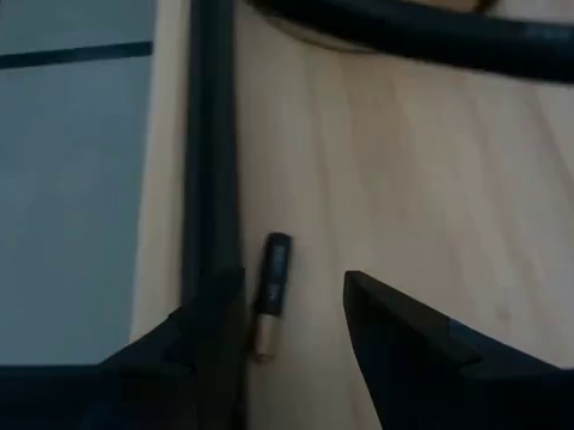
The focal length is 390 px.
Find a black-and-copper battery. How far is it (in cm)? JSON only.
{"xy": [274, 269], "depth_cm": 12.9}
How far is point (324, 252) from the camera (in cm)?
13.5
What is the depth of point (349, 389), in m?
0.118
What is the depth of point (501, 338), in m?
0.120
